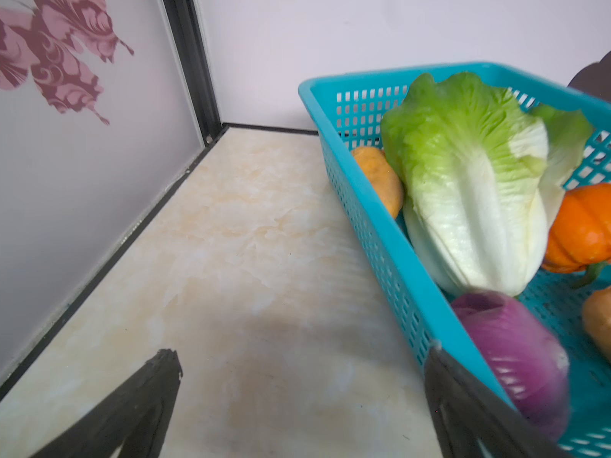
- What's the camera's distance to pixel column 600, row 78, in millimetres? Number only.
= 342
- What's the camera's distance to pixel column 287, row 424, in millimetres? Number only.
= 167
- What's the camera's distance to pixel column 467, row 219, in millimetres? Number only.
= 184
- What's the camera's distance to pixel column 422, row 356, in millimetres? Number only.
= 165
- What's the camera's distance to pixel column 450, row 33, in millimetres? Number only.
= 335
- What's the camera's distance to pixel column 532, row 17, in millimetres? Number only.
= 313
- How far away from the viewer does pixel column 421, row 372 sit, in millimetres? Number only.
= 186
